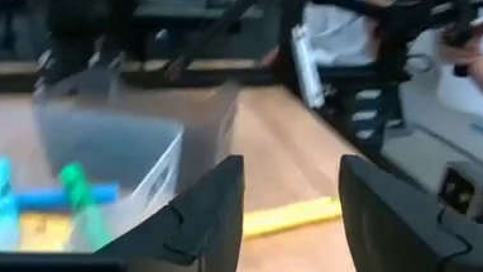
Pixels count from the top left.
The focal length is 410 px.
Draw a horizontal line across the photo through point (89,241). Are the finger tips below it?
no
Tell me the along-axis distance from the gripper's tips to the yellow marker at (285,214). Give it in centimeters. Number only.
23.4
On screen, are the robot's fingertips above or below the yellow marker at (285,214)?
above
